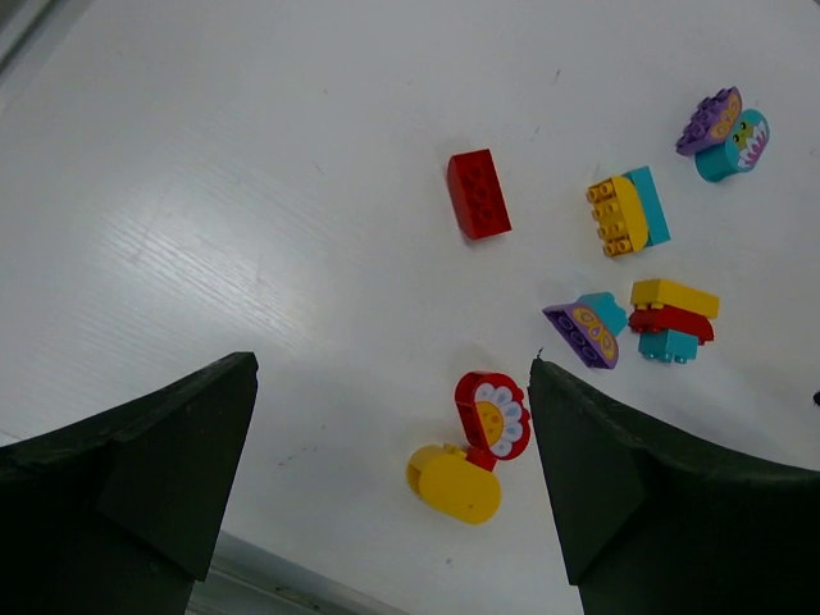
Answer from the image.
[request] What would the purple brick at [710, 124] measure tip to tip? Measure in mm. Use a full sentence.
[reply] From one end to the other, the purple brick at [710, 124] is roughly 64 millimetres.
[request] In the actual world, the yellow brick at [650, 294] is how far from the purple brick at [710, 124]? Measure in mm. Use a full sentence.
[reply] The purple brick at [710, 124] lies at a distance from the yellow brick at [650, 294] of about 161 millimetres.
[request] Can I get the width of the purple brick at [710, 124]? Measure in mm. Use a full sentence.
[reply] The estimated width of the purple brick at [710, 124] is 35 millimetres.
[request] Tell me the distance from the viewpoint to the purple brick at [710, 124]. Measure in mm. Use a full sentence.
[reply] Measured from the camera, the purple brick at [710, 124] is 430 millimetres away.
